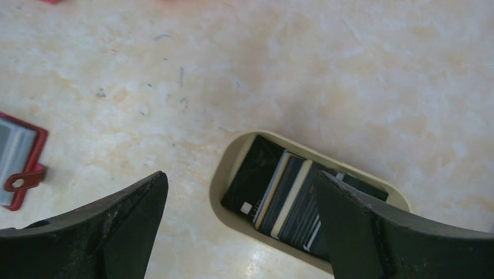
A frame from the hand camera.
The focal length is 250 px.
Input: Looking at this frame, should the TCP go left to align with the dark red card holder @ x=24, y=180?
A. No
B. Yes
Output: B. Yes
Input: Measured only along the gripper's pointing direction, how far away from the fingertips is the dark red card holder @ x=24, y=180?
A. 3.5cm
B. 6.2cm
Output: B. 6.2cm
